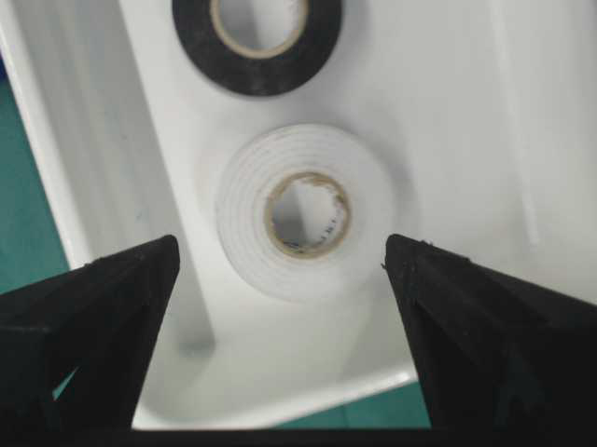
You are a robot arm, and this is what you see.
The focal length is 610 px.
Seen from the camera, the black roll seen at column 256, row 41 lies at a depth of 23.8 cm.
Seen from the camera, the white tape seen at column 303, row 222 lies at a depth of 25.7 cm.
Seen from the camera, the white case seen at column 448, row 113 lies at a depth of 26.6 cm.
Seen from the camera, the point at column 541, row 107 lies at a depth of 26.1 cm.
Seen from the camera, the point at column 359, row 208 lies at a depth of 24.9 cm.
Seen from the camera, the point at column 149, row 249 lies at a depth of 13.9 cm.
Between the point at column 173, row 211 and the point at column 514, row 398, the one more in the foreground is the point at column 514, row 398.
